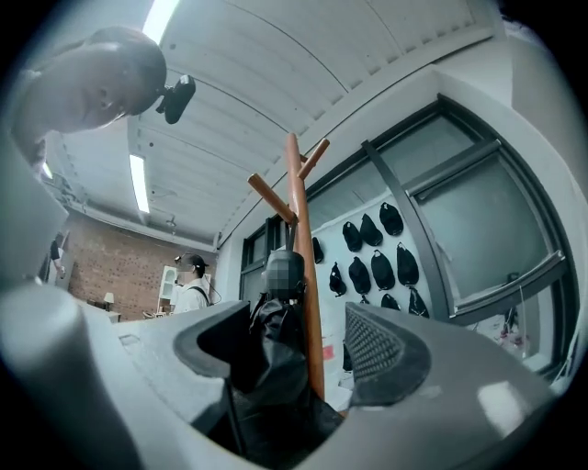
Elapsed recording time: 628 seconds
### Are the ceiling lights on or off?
On

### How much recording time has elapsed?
628 seconds

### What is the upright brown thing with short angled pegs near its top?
It looks like a wooden coat stand.

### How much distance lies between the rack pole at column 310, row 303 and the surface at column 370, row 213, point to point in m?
1.086 m

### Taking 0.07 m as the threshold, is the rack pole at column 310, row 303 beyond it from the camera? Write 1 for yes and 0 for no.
1

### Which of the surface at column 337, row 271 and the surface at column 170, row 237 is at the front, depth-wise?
The surface at column 337, row 271

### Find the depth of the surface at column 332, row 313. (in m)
1.043 m

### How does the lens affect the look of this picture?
The wide fisheye lens bends straight lines and leaves the corners dark.

